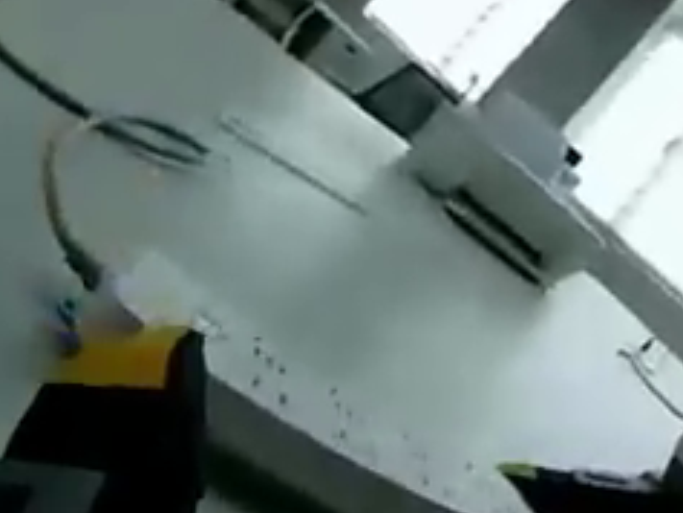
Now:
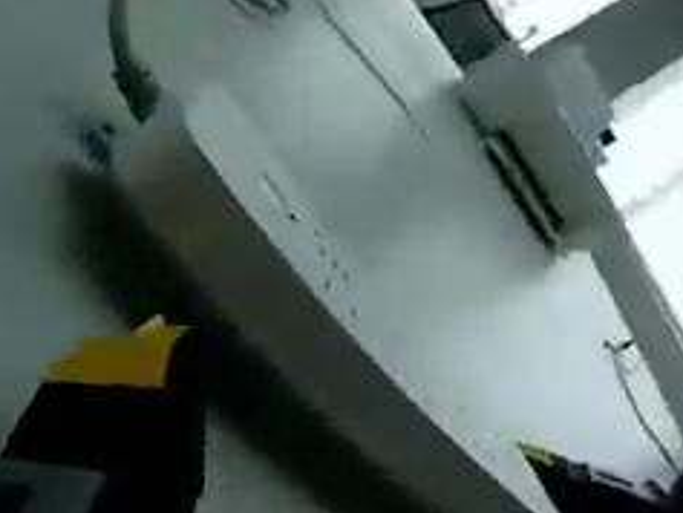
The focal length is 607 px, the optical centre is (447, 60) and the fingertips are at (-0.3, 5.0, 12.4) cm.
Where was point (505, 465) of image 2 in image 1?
[470, 493]
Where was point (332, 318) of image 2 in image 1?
[270, 412]
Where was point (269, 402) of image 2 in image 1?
[242, 470]
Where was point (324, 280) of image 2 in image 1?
[253, 379]
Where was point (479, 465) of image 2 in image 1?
[433, 501]
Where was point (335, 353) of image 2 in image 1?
[281, 436]
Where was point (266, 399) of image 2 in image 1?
[239, 468]
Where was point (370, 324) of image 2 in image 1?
[308, 405]
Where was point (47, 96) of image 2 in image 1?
[17, 282]
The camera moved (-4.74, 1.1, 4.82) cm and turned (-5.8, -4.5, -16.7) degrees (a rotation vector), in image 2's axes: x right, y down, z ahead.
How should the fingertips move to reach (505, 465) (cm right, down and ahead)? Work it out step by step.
In image 1: (470, 493)
Lens distortion: too large to triangulate
Estimated depth ≈ 18.7 cm
Right of the camera ≈ 2.1 cm
Down from the camera ≈ 14.9 cm
From the fingertips = (right, down, depth) - fingertips = (2.1, 14.9, 18.7) - (-0.3, 5.0, 12.4) = (2.4, 9.9, 6.3) cm
Between the fingers? no
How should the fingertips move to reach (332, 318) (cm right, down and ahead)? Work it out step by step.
In image 1: (270, 412)
Lens distortion: too large to triangulate
Estimated depth ≈ 14.8 cm
Right of the camera ≈ -3.0 cm
Down from the camera ≈ 6.8 cm
From the fingertips = (right, down, depth) - fingertips = (-3.0, 6.8, 14.8) - (-0.3, 5.0, 12.4) = (-2.7, 1.8, 2.4) cm
Between the fingers? no
